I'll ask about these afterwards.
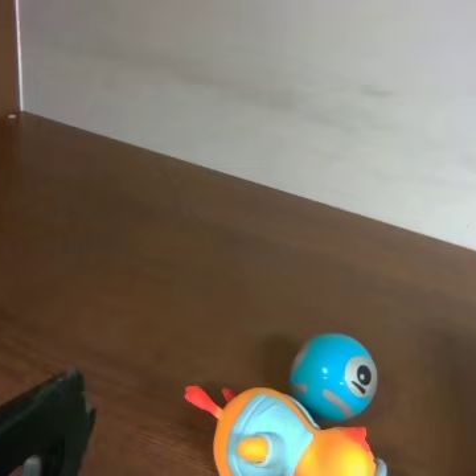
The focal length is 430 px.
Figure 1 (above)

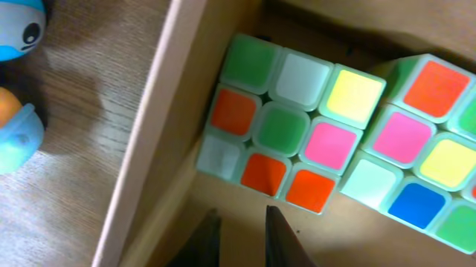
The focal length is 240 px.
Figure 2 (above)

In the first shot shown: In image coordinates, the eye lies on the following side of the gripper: right.
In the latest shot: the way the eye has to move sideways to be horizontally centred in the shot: right.
